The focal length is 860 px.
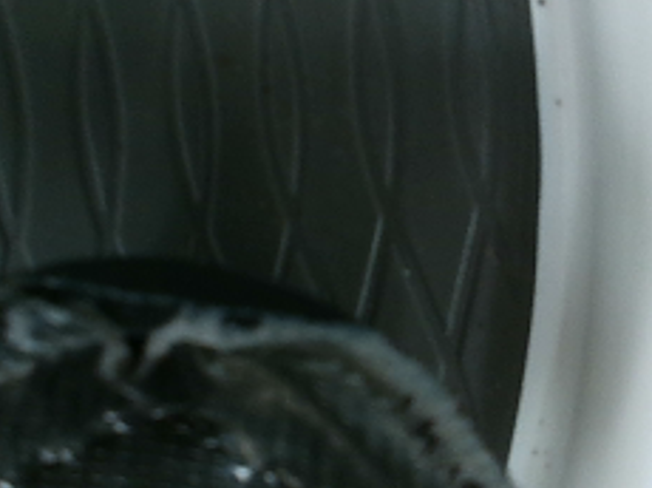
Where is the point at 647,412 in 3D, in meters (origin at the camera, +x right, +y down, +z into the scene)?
(0.030, 0.016, 0.084)

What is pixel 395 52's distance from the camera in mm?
91

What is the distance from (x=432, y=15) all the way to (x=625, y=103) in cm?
2.1

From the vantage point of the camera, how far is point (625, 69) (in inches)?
3.33

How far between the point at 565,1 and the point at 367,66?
2.1 centimetres

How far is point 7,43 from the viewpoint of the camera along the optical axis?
0.294 feet

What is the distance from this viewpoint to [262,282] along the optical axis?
9.2 centimetres

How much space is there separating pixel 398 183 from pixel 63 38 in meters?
0.04

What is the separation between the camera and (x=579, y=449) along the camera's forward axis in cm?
8.7

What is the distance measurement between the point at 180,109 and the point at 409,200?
0.086ft

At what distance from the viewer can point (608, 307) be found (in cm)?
8.6

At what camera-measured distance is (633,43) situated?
0.275 ft

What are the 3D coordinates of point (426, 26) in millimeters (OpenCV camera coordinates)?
(11, -23, 91)

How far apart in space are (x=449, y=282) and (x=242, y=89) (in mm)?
30

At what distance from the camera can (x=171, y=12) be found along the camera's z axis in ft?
0.29

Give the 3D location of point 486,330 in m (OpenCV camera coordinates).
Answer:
(0.017, 0.009, 0.093)

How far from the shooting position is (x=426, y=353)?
92 millimetres

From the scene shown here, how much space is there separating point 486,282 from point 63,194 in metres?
0.04
